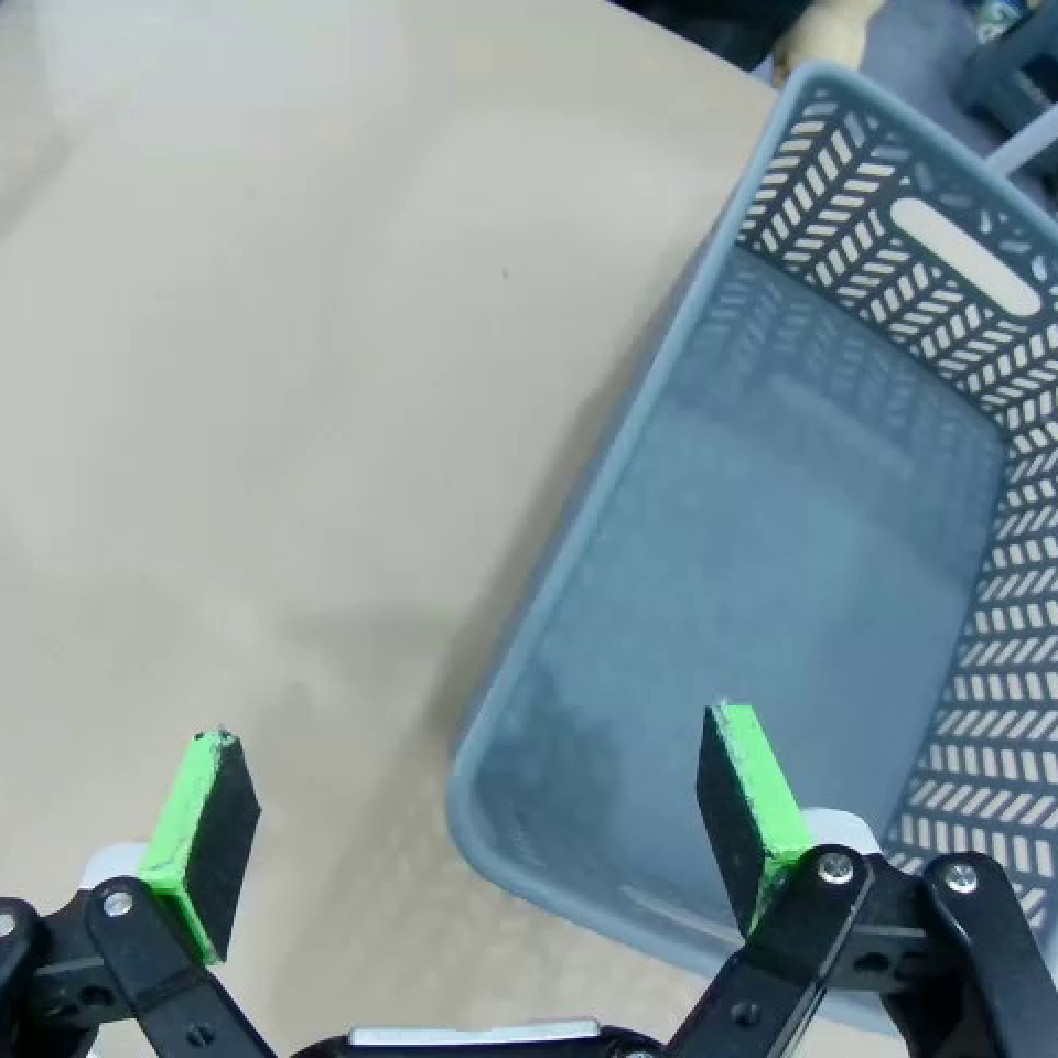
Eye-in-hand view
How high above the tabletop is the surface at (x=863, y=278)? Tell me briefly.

Its height is 3.2 cm.

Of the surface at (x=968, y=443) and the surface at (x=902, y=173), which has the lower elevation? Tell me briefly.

It's the surface at (x=968, y=443).

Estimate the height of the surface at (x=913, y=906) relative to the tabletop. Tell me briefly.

Its height is 23.4 cm.

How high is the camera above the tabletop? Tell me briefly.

The camera is at 31.7 cm.

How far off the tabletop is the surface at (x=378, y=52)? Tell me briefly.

Its height is 0.0 cm.

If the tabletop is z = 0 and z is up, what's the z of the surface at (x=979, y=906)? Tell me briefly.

Its height is 24.2 cm.

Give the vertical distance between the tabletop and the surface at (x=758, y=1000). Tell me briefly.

Its height is 24.5 cm.

